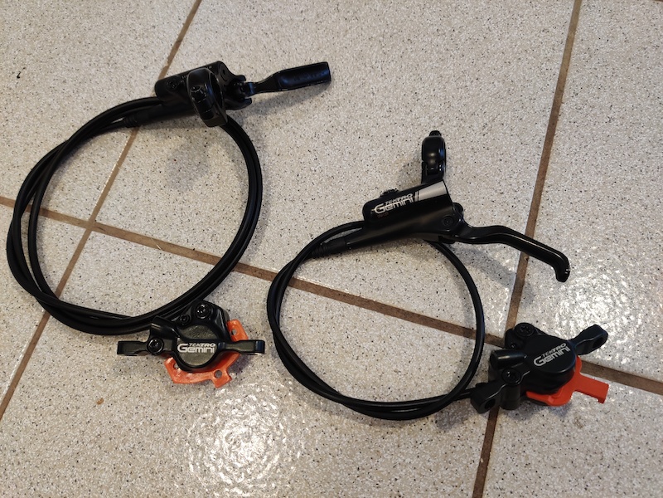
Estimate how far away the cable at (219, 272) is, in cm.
36.6
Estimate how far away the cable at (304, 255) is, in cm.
33.1
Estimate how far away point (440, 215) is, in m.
0.32
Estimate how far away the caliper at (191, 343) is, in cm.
32.2
